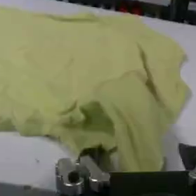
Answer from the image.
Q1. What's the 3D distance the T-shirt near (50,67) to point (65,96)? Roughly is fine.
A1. about 0.08 m

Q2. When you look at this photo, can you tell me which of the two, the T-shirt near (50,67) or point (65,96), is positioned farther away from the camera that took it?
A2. the T-shirt near (50,67)

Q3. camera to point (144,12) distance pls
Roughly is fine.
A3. about 1.47 m

